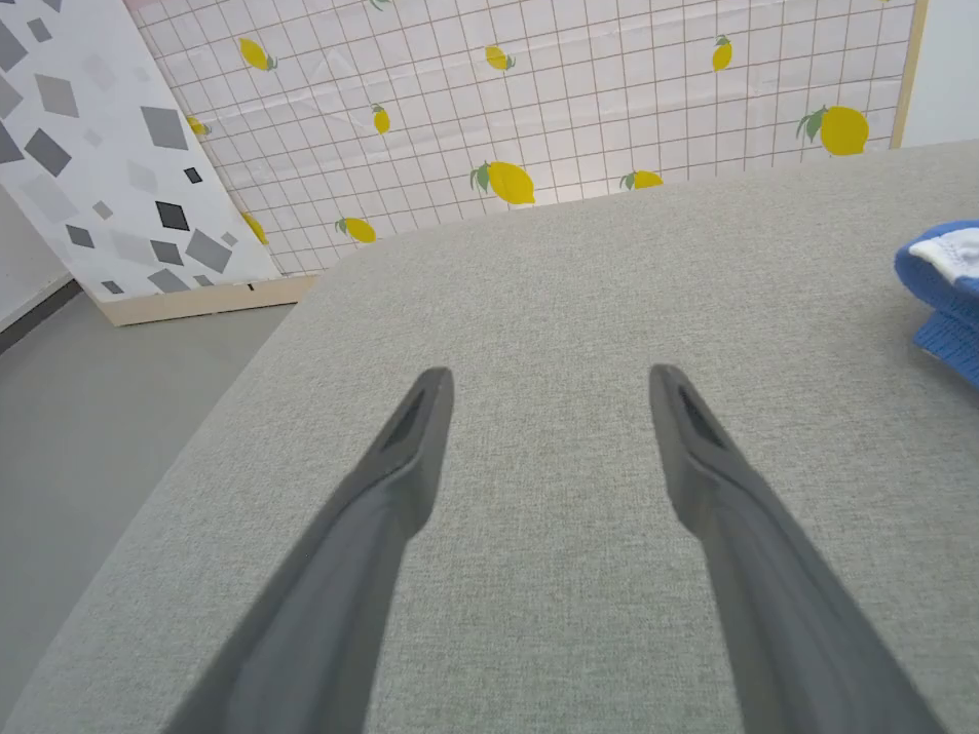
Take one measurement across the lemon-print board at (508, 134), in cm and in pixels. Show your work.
Actual span ≈ 125.9 cm
Edge pixels: (195, 134), (893, 134)
Span in pixels = 893 - 195 = 698 px
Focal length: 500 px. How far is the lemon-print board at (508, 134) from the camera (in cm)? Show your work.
Distance from the camera = focal length * actual span / span in pixels = 500 * 125.9 / 698 = 90.2 cm
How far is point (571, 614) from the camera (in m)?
0.18
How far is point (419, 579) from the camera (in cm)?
20.3
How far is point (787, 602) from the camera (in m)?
0.06
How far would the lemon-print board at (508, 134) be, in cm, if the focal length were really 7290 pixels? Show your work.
Distance from the camera = focal length * actual span / span in pixels = 7290 * 125.9 / 698 = 1314.9 cm
